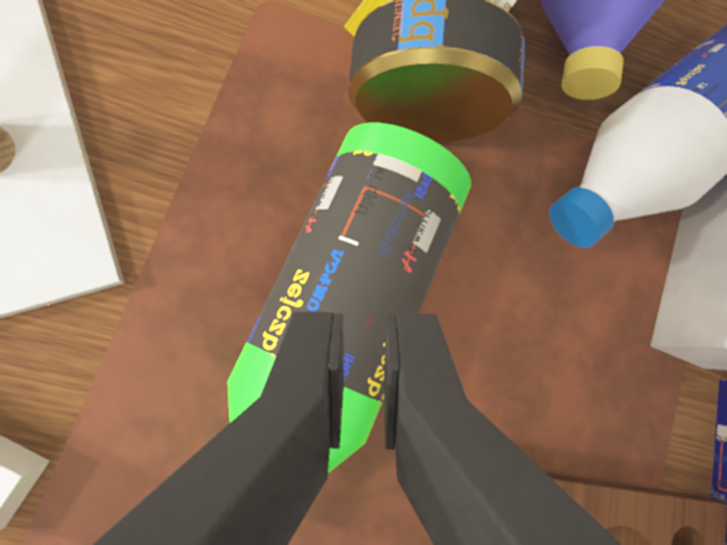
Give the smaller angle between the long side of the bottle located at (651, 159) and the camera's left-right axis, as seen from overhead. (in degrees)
38°.

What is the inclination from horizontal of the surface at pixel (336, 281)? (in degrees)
18°.

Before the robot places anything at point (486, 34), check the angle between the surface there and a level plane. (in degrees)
11°.

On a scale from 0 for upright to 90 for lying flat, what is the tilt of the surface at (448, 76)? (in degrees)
0°.

